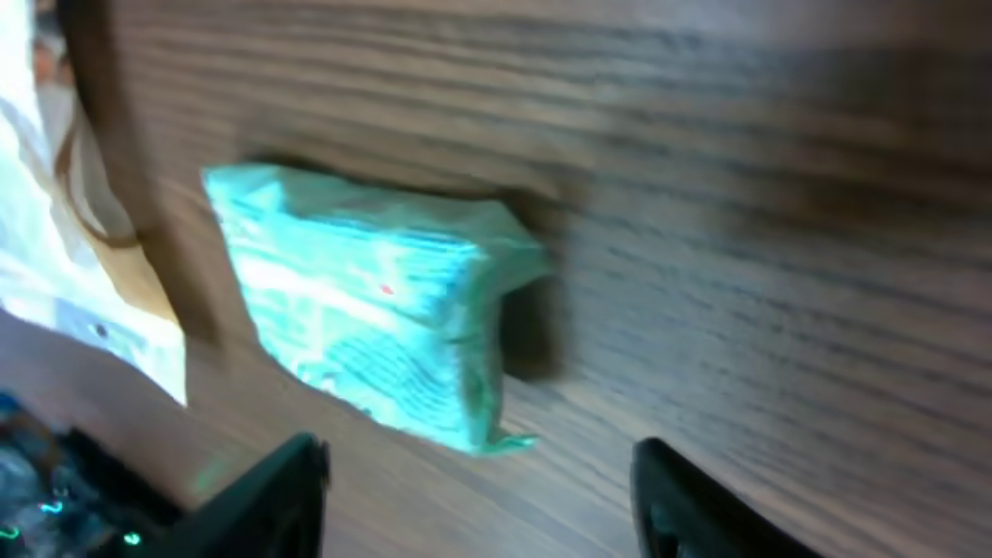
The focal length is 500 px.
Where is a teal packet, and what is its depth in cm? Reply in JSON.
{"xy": [372, 335], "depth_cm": 13.9}
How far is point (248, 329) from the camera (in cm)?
23.4
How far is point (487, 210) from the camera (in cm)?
13.1
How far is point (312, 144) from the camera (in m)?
0.157
